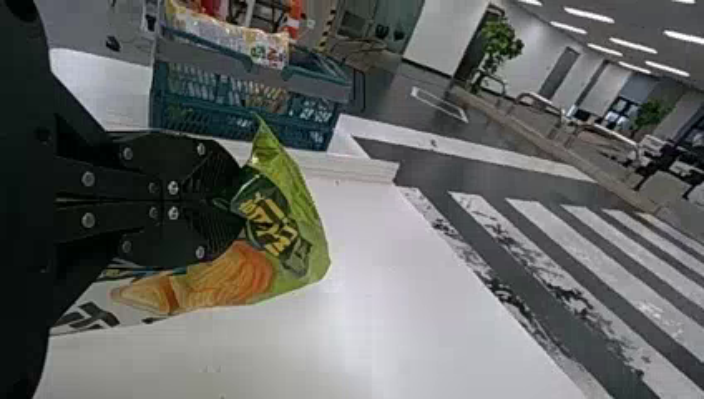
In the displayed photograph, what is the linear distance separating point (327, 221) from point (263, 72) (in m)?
0.25

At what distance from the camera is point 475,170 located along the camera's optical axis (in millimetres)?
3747

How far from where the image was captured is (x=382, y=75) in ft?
22.20

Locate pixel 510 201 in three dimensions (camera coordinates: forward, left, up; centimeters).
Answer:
(328.6, -139.6, -3.7)

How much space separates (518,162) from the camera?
4.85 m

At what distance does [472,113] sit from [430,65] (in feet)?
13.49

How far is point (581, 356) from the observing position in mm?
1739

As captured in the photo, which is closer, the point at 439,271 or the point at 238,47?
the point at 439,271

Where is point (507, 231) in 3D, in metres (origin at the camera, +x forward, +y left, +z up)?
(2.686, -1.116, -0.254)

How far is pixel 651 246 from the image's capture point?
12.271ft

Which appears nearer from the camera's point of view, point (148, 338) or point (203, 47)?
point (148, 338)

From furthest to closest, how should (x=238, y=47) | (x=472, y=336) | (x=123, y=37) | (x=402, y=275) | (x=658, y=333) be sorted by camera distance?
(x=123, y=37)
(x=658, y=333)
(x=238, y=47)
(x=402, y=275)
(x=472, y=336)

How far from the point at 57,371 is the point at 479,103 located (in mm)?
8215

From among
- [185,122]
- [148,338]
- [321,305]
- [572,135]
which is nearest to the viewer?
[148,338]

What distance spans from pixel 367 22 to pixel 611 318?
8.22 meters

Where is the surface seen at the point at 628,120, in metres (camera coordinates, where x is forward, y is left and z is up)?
(12.145, -9.200, 2.631)

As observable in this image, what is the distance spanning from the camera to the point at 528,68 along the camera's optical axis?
11410 millimetres

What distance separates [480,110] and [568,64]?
6641mm

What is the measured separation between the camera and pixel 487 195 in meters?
3.23

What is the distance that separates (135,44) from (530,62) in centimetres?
1135.5

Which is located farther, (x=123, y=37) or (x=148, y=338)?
(x=123, y=37)

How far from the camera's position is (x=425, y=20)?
379.68 inches

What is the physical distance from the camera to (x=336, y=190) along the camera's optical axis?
2.029ft
